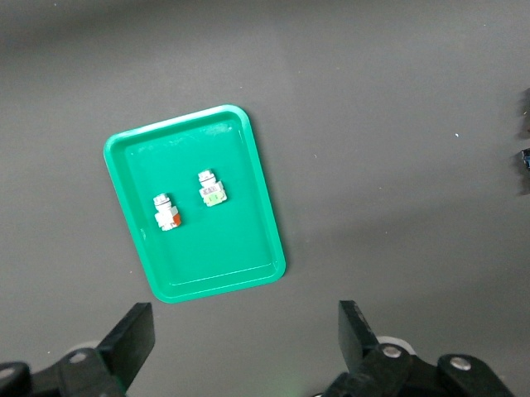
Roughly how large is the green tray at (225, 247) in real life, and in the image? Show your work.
Real span ~ 33.0 cm
Opposite edges: (171, 119), (217, 293)
Apparent span = sqrt((217 - 171)**2 + (293 - 119)**2) = 180 px
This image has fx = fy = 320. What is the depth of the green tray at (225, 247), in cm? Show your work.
Depth = focal length * real span / apparent span = 320 * 33.0 / 180 = 58.7 cm
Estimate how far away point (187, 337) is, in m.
0.667
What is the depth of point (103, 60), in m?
0.550
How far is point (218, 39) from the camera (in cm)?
53.6
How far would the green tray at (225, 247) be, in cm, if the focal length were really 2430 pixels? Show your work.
Depth = focal length * real span / apparent span = 2430 * 33.0 / 180 = 445.5 cm
